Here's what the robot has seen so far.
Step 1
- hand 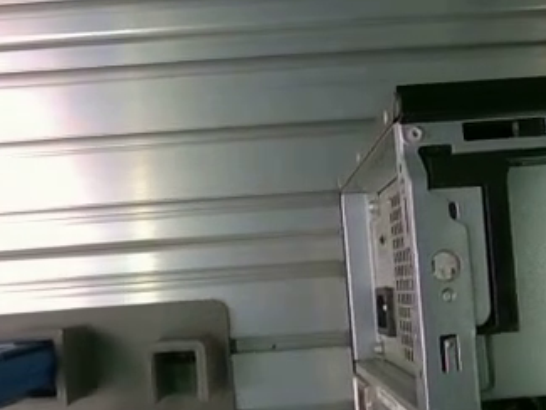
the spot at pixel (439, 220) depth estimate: 0.20 metres
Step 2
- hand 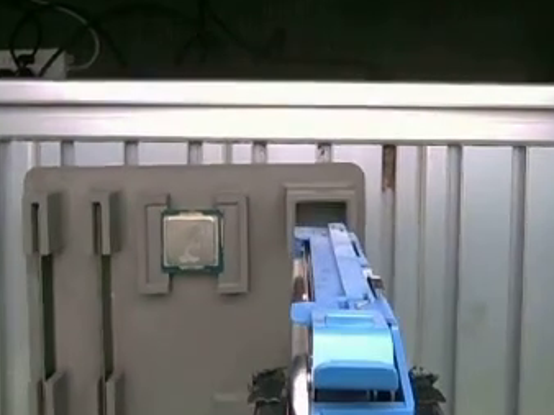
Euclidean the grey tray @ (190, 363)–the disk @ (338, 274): 0.23 metres
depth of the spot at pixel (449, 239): 0.40 metres
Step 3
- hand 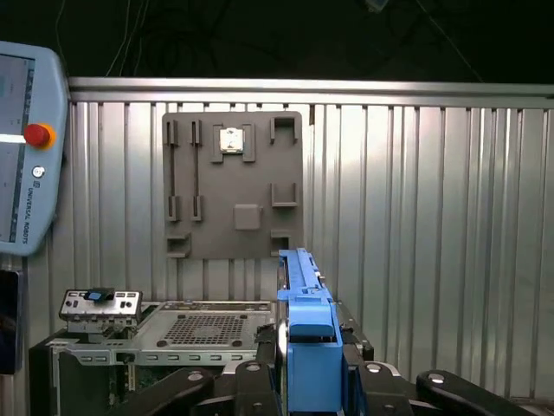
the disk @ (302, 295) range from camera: 0.15 metres
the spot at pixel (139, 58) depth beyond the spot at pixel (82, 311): 0.94 metres
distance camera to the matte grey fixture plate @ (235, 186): 0.51 metres
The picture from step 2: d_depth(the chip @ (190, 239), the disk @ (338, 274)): 0.19 metres
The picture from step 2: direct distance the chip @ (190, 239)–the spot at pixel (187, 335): 0.06 metres
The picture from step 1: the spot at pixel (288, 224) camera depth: 0.37 metres
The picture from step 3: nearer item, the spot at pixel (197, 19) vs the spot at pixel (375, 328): the spot at pixel (375, 328)
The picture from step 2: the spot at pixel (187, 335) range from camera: 0.40 metres
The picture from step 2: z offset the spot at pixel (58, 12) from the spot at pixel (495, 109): 0.82 metres
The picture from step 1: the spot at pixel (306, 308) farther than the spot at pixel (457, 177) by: 0.16 metres
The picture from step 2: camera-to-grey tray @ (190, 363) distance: 0.41 metres
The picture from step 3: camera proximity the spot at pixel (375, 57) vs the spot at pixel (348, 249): the spot at pixel (348, 249)
